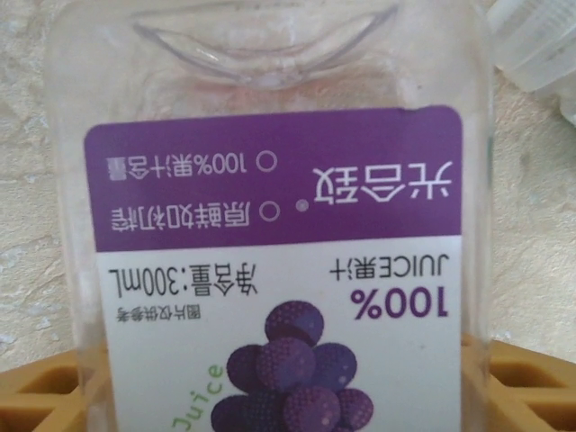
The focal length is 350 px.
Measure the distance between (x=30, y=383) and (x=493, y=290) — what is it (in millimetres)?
109

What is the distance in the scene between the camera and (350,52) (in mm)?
86

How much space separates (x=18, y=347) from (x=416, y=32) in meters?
0.132

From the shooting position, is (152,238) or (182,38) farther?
(182,38)

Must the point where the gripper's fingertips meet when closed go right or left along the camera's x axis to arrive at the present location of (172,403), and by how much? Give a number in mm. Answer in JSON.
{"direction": "left", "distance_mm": 19}

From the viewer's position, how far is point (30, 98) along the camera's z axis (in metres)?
0.086

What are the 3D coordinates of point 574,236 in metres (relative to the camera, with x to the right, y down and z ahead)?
(0.077, 0.006, 0.092)

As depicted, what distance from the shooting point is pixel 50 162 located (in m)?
0.088

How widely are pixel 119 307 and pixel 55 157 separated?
5.3 cm

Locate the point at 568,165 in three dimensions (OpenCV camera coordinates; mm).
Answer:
(73, -13, 90)

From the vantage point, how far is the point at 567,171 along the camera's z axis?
3.54 inches

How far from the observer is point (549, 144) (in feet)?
0.292

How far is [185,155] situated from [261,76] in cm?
4.1

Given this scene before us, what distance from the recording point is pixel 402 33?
0.279 ft

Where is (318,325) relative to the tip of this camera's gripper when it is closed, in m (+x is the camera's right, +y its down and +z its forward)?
(0.004, -0.017, -0.039)

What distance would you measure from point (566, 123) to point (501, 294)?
47 mm

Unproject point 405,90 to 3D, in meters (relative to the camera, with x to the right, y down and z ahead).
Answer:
(0.030, -0.031, 0.087)

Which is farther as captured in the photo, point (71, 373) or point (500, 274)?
point (500, 274)

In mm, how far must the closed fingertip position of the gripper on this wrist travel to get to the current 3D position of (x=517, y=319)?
63

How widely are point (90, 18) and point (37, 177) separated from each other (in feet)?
0.135

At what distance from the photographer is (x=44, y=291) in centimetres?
9.2

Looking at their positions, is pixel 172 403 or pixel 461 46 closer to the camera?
pixel 172 403

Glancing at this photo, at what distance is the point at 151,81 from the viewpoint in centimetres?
8.6

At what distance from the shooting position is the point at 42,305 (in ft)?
0.302
